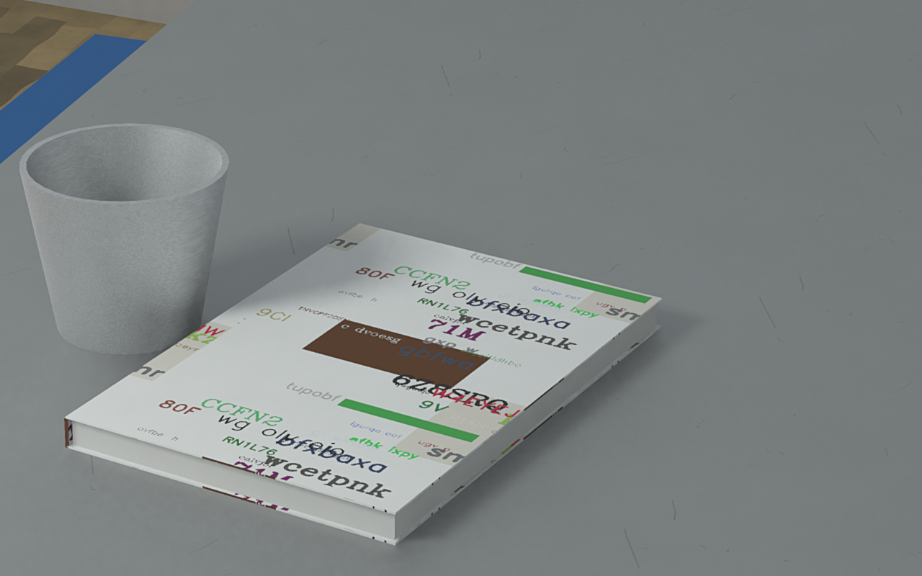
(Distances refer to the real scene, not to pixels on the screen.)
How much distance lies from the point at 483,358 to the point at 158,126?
0.191 m

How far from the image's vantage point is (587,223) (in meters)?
1.584

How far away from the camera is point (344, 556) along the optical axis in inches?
50.63

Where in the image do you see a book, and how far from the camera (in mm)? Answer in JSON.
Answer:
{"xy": [366, 381], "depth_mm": 1393}

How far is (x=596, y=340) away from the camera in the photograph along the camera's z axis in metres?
1.432

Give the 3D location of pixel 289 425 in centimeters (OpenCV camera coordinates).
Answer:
(-7.1, 5.7, 135.5)

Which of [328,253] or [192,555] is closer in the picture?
[192,555]

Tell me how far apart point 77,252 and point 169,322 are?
0.179 feet

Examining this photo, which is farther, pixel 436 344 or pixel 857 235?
pixel 857 235

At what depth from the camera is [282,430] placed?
4.430 ft

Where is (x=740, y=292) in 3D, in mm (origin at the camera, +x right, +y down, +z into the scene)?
(129, 2, 1515)

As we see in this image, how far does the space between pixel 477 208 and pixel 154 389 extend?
26.9 cm

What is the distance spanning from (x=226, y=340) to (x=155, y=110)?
1.015ft

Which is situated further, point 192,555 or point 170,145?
point 170,145

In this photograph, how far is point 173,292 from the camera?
4.713 ft

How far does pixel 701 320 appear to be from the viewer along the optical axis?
4.878 feet

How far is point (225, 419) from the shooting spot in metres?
1.359

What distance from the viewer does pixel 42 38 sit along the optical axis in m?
4.121
